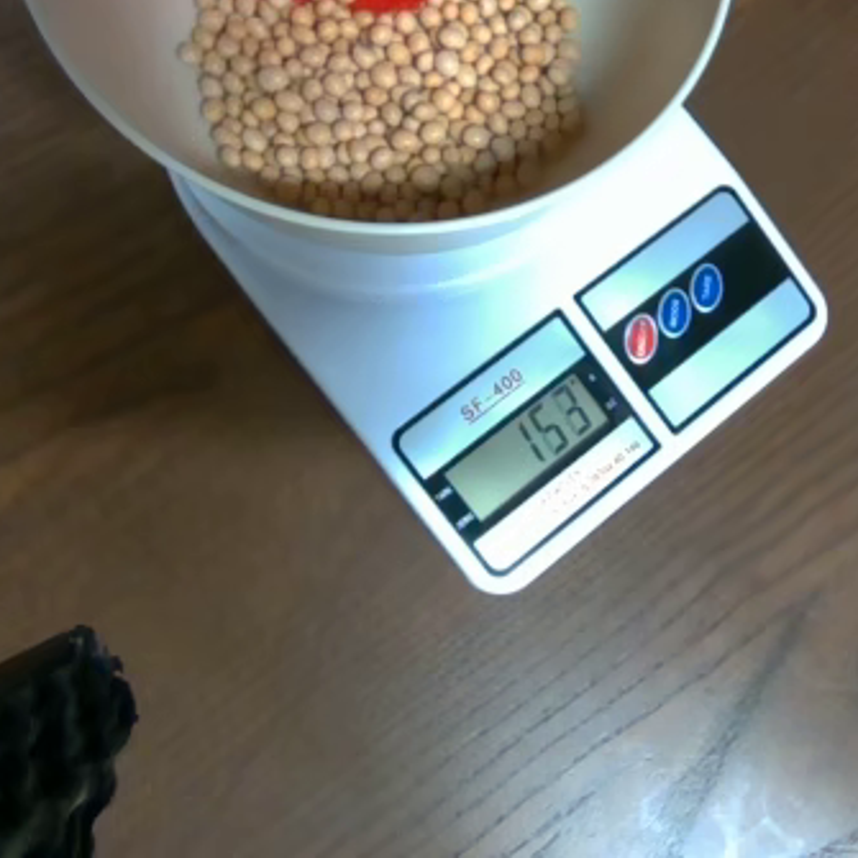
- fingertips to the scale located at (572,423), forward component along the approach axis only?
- 16.1 centimetres.
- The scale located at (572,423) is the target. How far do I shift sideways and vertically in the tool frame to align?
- 1.4 centimetres right, 5.0 centimetres down.
